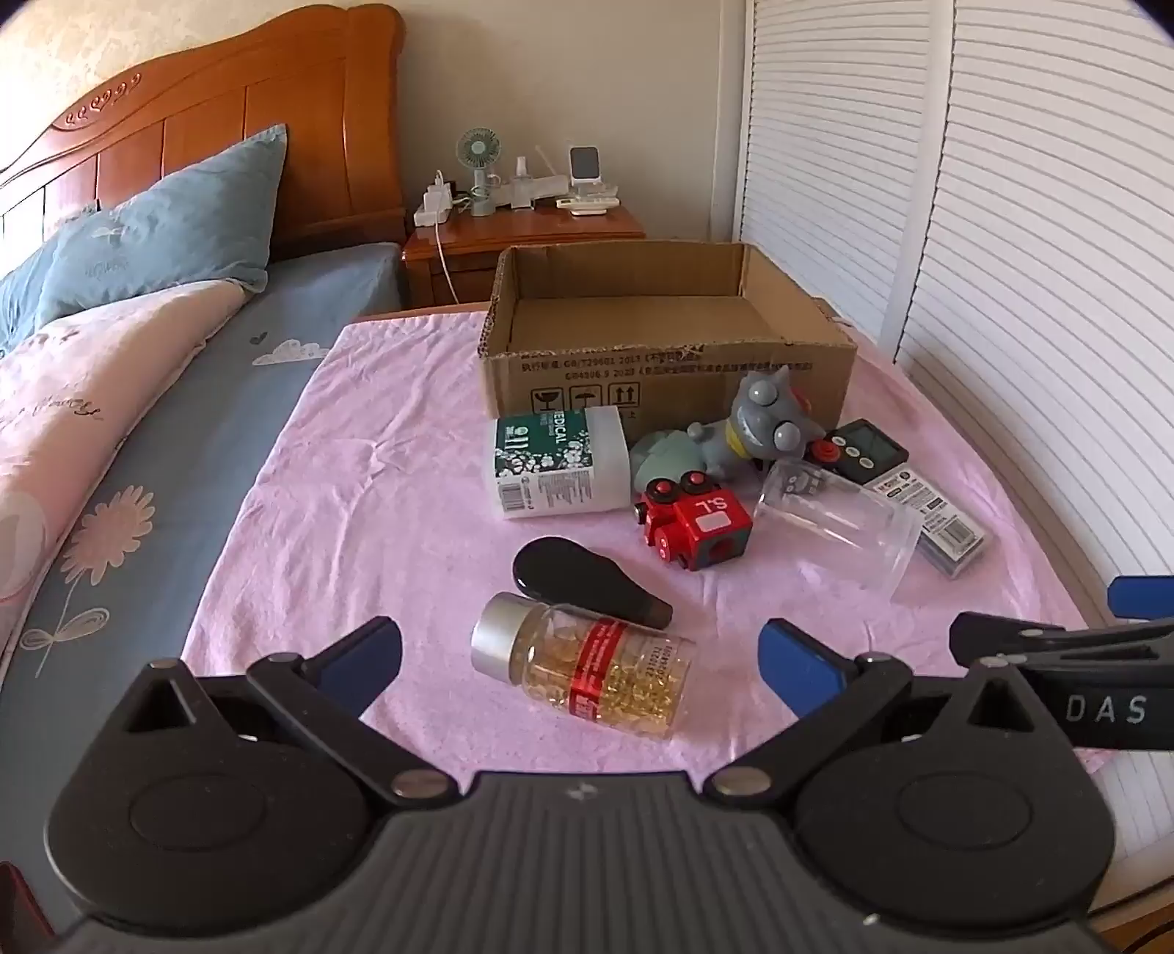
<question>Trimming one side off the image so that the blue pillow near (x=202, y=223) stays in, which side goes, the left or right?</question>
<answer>Right.</answer>
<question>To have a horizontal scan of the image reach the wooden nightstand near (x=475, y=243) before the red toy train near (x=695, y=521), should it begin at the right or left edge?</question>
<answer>Left.</answer>
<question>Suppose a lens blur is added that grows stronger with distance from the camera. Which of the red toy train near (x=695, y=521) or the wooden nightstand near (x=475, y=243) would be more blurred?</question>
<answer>The wooden nightstand.</answer>
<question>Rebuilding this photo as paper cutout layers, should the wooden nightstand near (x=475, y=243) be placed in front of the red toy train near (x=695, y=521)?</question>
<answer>No.</answer>
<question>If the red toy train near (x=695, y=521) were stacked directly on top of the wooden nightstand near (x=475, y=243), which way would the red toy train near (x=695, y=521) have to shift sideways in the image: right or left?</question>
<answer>Left.</answer>
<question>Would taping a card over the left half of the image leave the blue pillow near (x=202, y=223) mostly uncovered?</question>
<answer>No.</answer>
